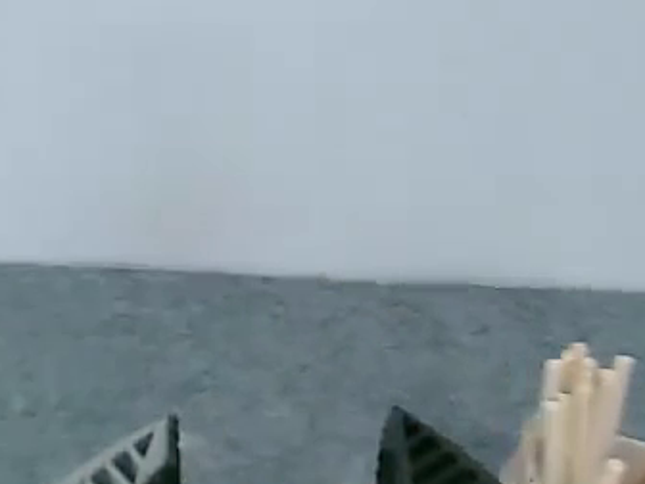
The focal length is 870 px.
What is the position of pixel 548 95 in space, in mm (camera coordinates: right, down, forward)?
(113, -74, 461)

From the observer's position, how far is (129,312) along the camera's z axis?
1.366 feet

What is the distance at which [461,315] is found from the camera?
485 mm

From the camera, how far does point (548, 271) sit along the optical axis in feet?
1.855

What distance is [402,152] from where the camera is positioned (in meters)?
0.479

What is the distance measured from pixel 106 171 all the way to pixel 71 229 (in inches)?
1.99

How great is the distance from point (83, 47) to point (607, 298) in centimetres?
33.1

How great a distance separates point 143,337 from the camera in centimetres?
41.0

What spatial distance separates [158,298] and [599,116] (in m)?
0.247

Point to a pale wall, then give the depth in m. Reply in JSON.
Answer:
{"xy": [254, 31], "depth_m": 0.412}

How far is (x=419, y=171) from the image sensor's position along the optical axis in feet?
1.613

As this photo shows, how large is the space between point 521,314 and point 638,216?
0.319ft

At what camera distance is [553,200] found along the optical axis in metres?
0.519

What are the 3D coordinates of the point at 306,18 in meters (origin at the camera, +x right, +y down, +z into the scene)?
(-0.008, -0.103, 0.410)

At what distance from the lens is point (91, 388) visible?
39.1 centimetres
